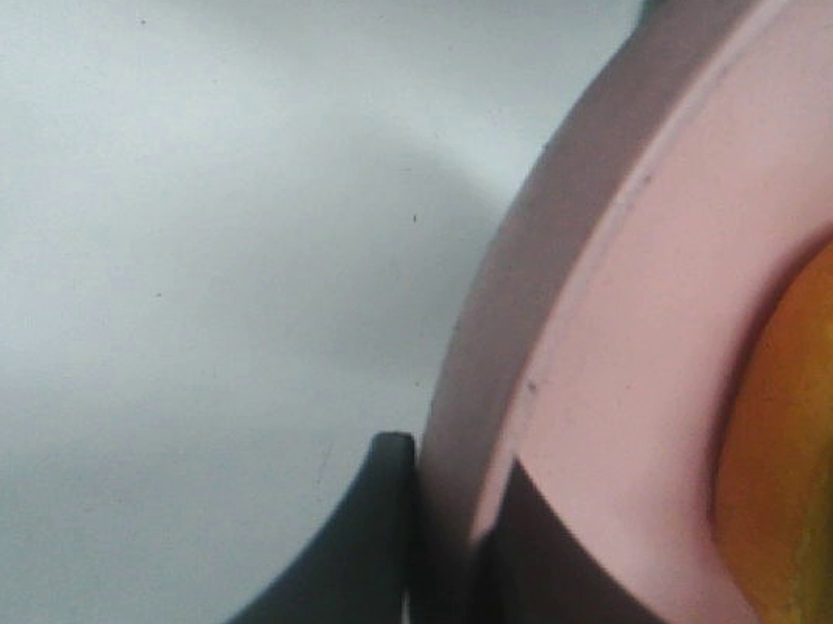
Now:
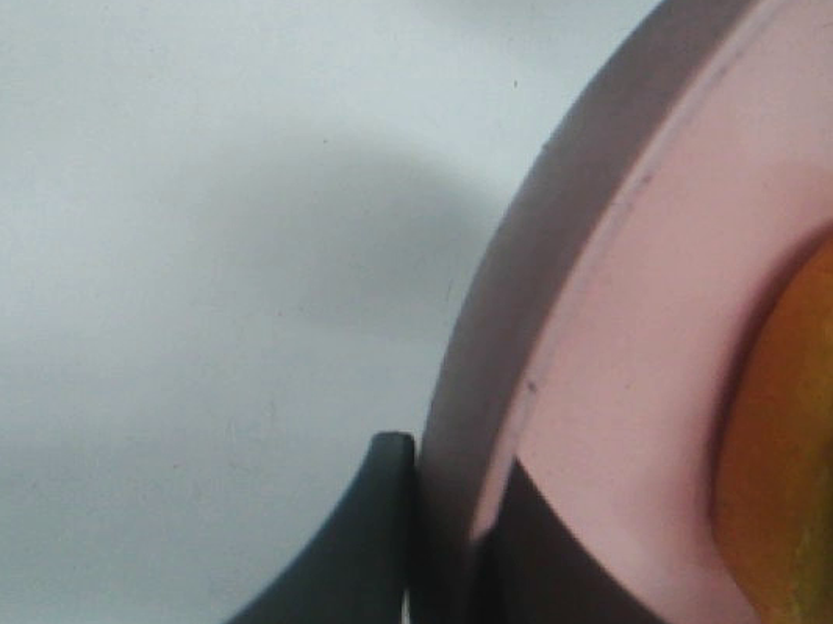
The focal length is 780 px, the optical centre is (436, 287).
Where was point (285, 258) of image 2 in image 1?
[107, 444]
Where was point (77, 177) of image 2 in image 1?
out of view
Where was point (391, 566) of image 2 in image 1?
on the gripper
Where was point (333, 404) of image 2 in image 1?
[171, 614]
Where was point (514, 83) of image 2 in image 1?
[423, 223]
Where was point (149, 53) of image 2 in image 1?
out of view
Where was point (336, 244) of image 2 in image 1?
[182, 421]
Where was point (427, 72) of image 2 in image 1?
[311, 215]
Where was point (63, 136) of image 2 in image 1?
out of view
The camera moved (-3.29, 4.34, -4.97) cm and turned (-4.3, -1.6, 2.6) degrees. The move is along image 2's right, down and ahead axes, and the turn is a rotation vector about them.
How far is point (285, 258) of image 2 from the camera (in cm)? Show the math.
Match in image 1: (107, 444)
Lens distortion: small
With the camera's turn undone = (107, 444) rotated by (4.3, 1.6, -2.6) degrees = (142, 396)
Shift in x = 142 - 285 = -143 px
Pixels from centre = 142 - 436 = -294 px
Depth = (focal length * move right - pixels from centre * move ahead) / shift = (780 * (-3.29) - (-294) * (-4.97)) / (-143) = (-2566.2 - 1461.18) / (-143) = -4027.38 / (-143) = 28.2 cm
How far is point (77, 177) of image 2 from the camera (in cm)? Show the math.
Match in image 1: out of view, so can't triangulate
Depth by eye ≈ 23.3 cm
